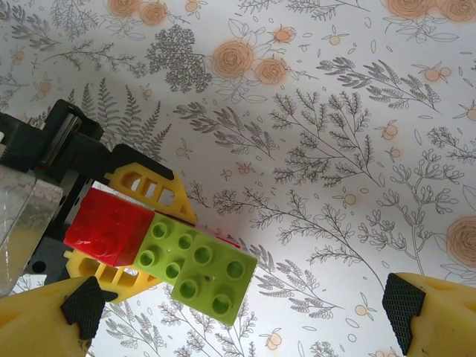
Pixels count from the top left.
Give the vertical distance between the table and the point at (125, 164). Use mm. About 112 millimeters
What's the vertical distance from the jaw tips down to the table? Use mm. About 163 millimeters
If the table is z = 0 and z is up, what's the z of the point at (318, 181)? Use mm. About 0 millimeters
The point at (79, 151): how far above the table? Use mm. About 127 millimeters
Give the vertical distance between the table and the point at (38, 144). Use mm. About 136 millimeters
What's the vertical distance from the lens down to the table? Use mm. About 259 millimeters
